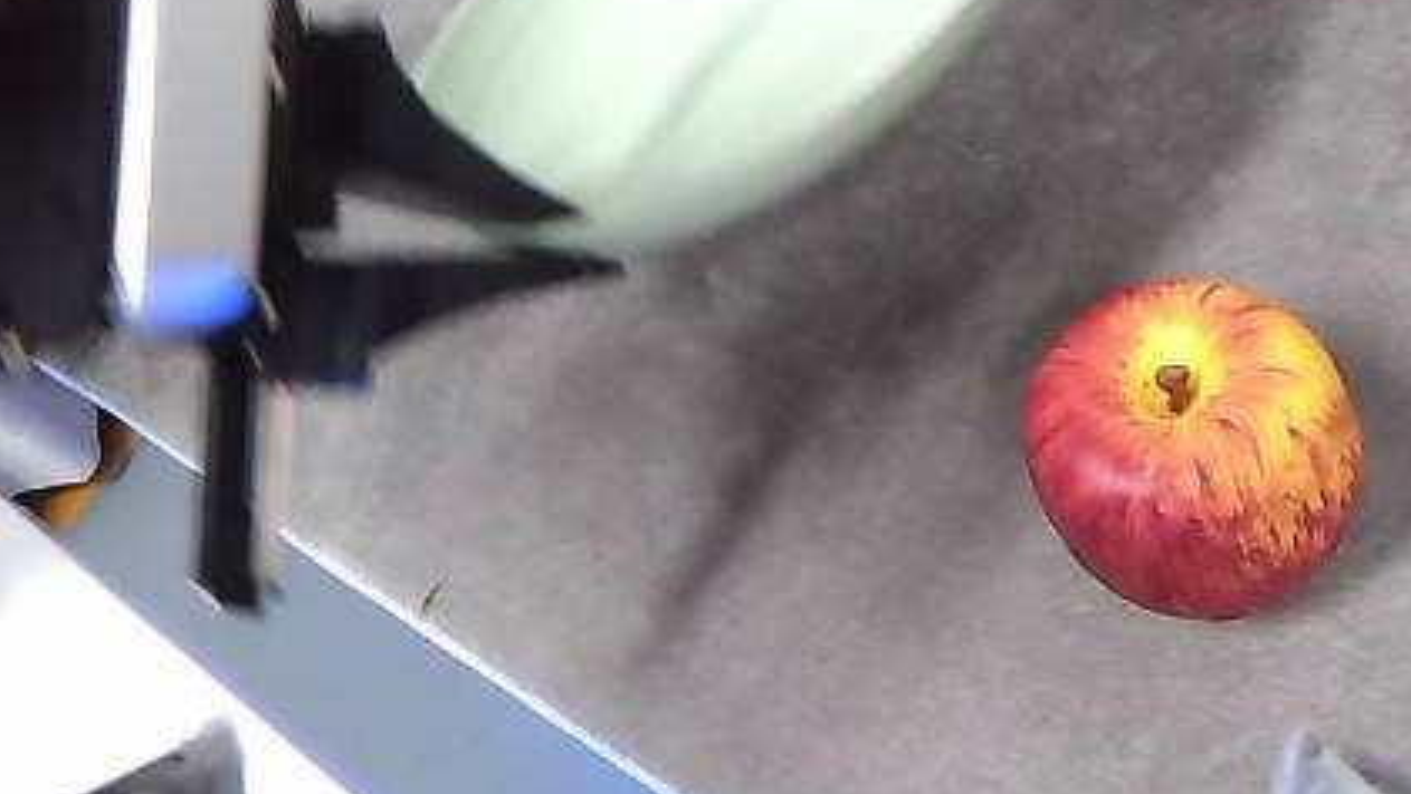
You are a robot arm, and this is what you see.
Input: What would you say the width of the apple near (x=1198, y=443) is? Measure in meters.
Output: around 0.069 meters
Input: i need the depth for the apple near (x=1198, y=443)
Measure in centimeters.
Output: around 30.9 centimeters
